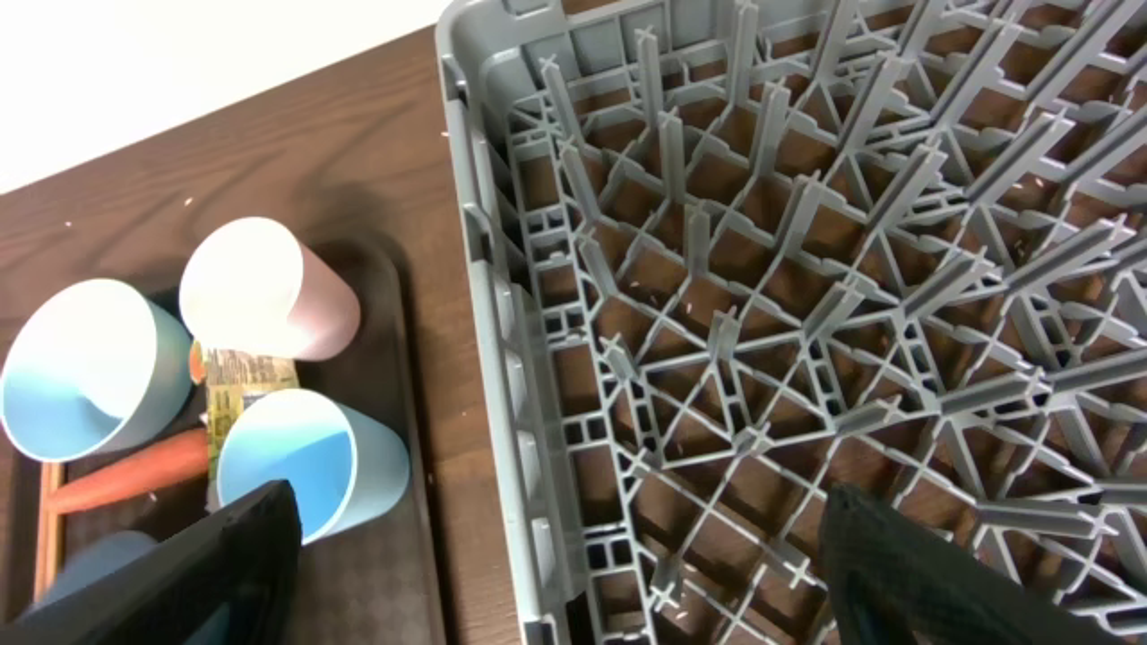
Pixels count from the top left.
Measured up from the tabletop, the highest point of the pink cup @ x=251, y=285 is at 8.6cm.
